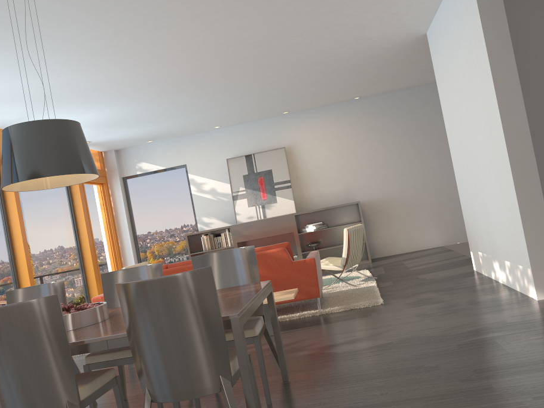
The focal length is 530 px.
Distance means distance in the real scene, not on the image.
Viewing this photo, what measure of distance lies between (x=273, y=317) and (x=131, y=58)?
3583 mm

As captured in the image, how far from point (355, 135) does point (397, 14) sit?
4570 mm

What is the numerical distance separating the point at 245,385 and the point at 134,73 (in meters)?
4.78

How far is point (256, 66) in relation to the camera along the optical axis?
22.9 feet

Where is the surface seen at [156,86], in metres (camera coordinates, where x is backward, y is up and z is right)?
(-7.07, 1.56, -1.54)

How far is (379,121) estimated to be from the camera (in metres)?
10.4

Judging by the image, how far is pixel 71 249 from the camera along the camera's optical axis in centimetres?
939

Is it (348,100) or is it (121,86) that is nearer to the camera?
(121,86)

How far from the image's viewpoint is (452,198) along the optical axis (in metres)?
10.2

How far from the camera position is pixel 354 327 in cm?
489

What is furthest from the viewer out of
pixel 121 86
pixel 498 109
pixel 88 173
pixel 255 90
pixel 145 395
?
pixel 255 90

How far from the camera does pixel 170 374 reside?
7.95 ft

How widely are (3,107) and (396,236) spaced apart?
279 inches

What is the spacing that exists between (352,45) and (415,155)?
159 inches

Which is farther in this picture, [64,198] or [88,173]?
[64,198]

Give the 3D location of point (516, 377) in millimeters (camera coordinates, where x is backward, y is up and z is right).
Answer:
(-2940, -972, 1368)

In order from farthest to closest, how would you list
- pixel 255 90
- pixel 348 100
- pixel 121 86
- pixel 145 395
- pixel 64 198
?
1. pixel 348 100
2. pixel 64 198
3. pixel 255 90
4. pixel 121 86
5. pixel 145 395

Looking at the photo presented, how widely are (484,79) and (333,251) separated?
592 centimetres

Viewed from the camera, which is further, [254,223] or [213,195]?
[213,195]

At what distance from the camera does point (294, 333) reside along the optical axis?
5129mm

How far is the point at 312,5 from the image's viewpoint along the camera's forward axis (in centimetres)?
526

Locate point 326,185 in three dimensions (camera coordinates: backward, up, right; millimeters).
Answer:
(-10533, 369, 1078)

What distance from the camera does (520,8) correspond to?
5.60 meters
